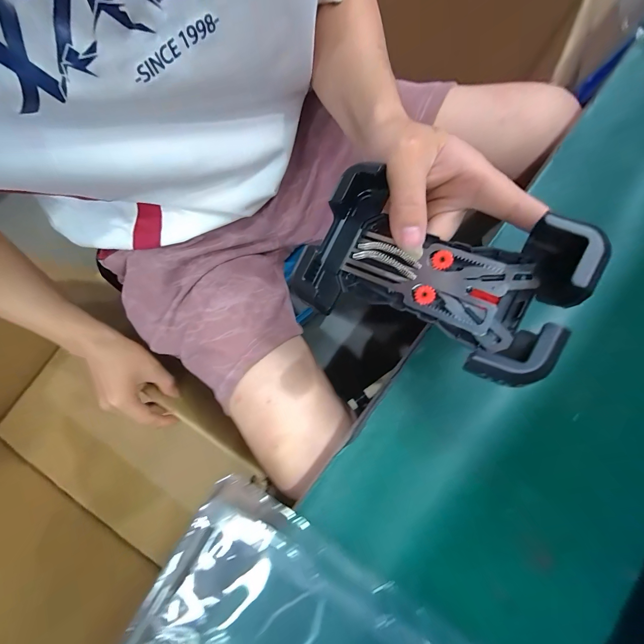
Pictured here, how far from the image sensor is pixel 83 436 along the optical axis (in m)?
0.664

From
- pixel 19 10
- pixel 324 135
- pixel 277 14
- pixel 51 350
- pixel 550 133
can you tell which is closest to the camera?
pixel 19 10

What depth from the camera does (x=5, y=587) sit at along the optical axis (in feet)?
1.492

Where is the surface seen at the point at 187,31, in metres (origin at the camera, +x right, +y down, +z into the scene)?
(-0.091, -0.197, 0.200)

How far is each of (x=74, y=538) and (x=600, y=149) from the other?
3.659 feet

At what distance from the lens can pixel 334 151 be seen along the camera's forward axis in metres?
0.383

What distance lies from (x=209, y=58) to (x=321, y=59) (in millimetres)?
118

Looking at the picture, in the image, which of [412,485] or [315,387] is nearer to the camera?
[412,485]

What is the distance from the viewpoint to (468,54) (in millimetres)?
747

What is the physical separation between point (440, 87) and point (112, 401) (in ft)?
1.716

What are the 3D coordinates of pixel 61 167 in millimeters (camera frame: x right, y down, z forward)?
(-189, -112, 213)

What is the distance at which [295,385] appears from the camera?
28.4 centimetres

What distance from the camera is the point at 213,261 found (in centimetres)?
37.3

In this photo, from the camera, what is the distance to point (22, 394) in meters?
0.672

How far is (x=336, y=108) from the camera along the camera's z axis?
0.902ft

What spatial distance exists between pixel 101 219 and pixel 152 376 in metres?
0.190

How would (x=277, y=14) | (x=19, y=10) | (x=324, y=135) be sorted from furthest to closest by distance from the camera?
(x=324, y=135), (x=277, y=14), (x=19, y=10)

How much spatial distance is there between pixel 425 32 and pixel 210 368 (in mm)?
1099

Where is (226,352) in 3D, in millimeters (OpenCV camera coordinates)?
(-100, 32, 309)

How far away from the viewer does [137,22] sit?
17.9 centimetres

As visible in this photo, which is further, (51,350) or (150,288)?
(51,350)

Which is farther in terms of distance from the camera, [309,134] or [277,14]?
[309,134]

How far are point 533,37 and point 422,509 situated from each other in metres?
0.897
